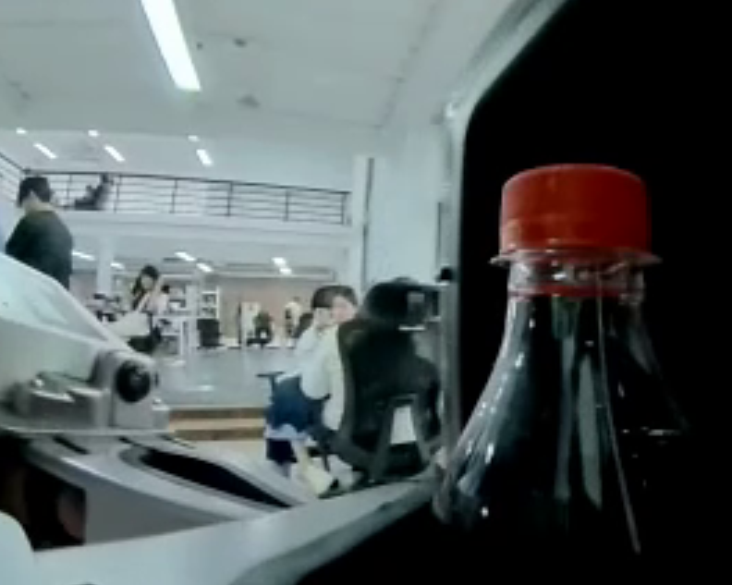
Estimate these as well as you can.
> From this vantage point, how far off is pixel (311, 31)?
281.2 cm
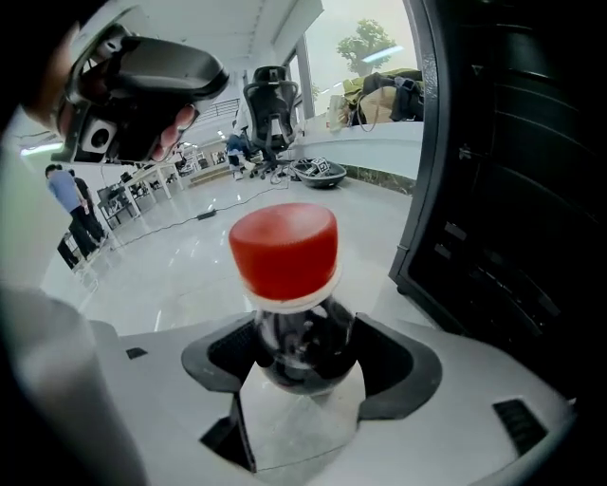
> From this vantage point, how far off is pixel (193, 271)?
39.7 cm
